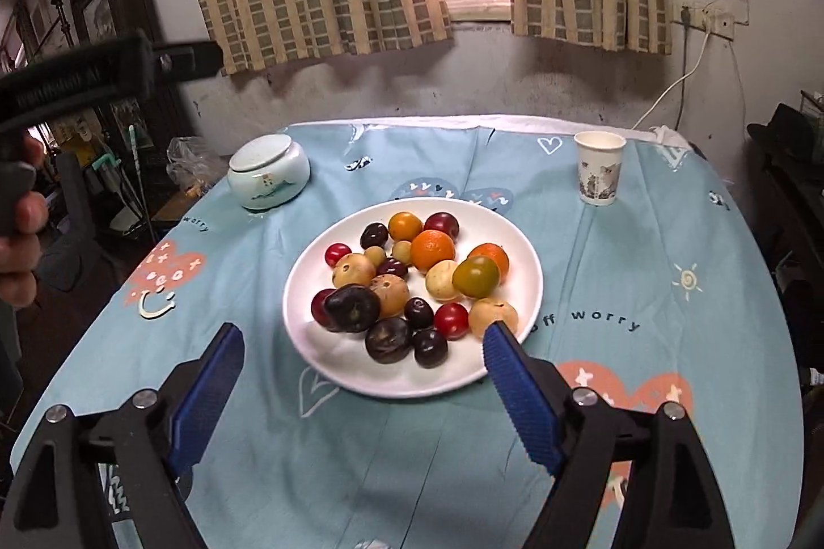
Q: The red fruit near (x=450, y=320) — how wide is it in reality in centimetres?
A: 3.2
